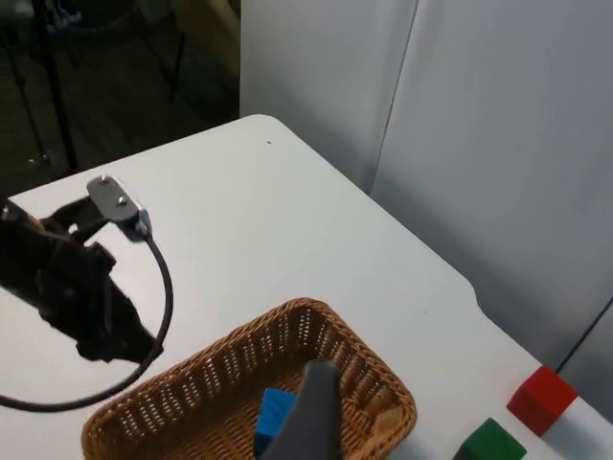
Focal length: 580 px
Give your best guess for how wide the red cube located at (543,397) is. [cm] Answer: Around 6.4cm across.
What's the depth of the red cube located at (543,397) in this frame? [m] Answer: Close to 0.651m.
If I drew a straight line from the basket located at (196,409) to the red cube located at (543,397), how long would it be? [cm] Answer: approx 38.0cm
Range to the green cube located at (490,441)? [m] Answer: I'd estimate 0.606m.
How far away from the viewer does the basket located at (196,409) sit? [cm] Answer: It's 63.2cm away.
